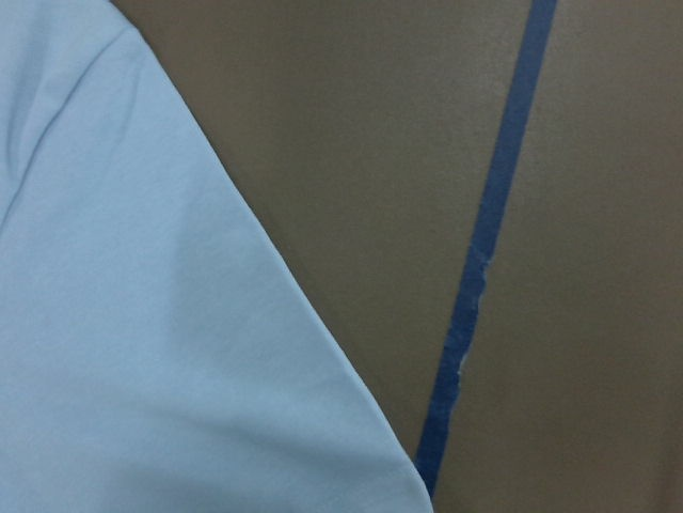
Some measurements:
Prompt: How much is the distance from the surface at (24, 123) to the surface at (367, 156)? (in centimetres)
Response: 14.7

Prompt: Tell me the distance from the viewpoint to the surface at (410, 236). (in centimetres)
Response: 19.8

Prompt: Depth reading at the surface at (462, 266)? (in centimetres)
Response: 19.6

Prompt: Does the gap between the lens and the surface at (508, 75) exceed 10 cm?
Response: Yes

Prompt: Determine the distance from the surface at (508, 75) to the surface at (138, 291). (in centimetres)
Response: 17.5

